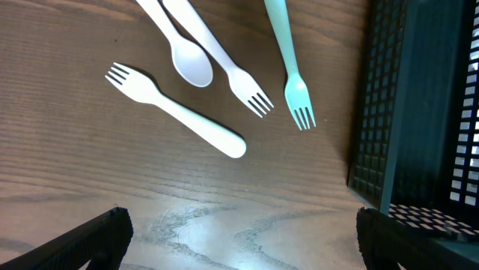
Q1. Of the two upright gridlines in a rule-of-thirds overlay, which one, left or right, is more distant from the white fork at pixel [132, 82]?
A: left
B: right
A1. B

Q2. Going to the white fork at pixel [132, 82] after the teal fork at pixel [296, 94], would the gripper head left or right?
A: left
B: right
A2. A

